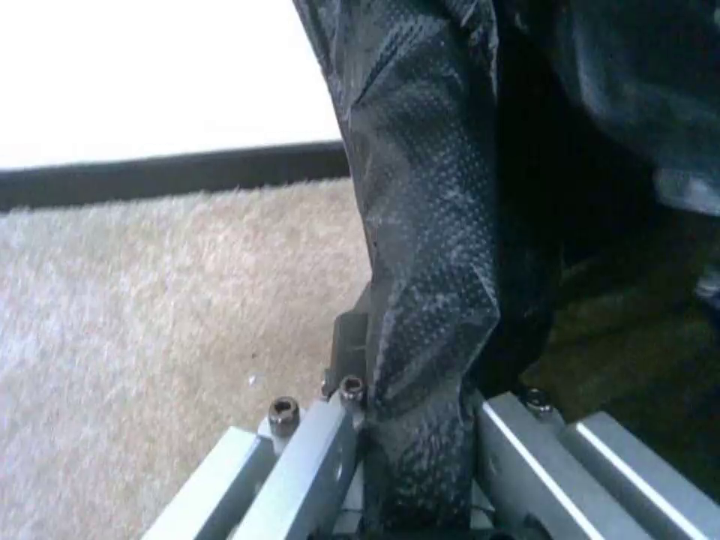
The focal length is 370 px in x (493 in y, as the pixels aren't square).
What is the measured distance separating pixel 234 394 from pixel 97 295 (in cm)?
20.0

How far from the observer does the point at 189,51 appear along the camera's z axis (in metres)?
0.409

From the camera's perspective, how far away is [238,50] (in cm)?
42.0

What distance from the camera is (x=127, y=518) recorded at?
35.8cm

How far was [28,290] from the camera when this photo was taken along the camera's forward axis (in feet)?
1.448

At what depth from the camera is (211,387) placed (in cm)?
41.7

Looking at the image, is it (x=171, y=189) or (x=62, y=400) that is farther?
(x=171, y=189)

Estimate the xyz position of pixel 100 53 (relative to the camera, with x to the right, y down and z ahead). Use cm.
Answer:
(-27.9, -17.8, 39.1)

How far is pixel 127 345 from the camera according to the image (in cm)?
42.6

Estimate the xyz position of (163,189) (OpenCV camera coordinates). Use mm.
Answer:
(-271, -88, 507)

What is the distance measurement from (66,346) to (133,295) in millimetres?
79

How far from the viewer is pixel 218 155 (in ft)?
1.637

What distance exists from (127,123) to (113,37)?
0.289 feet

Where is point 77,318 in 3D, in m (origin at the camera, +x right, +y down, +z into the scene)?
(-0.335, 0.040, 0.433)

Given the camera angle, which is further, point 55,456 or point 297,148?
point 297,148

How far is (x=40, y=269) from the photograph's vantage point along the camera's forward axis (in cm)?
45.3

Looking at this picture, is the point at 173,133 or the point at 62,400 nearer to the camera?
the point at 62,400

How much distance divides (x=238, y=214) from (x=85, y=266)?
0.639ft

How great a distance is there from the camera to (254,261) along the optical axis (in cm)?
49.2

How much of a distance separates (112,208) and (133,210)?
0.028m

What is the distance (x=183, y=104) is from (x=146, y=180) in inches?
4.10
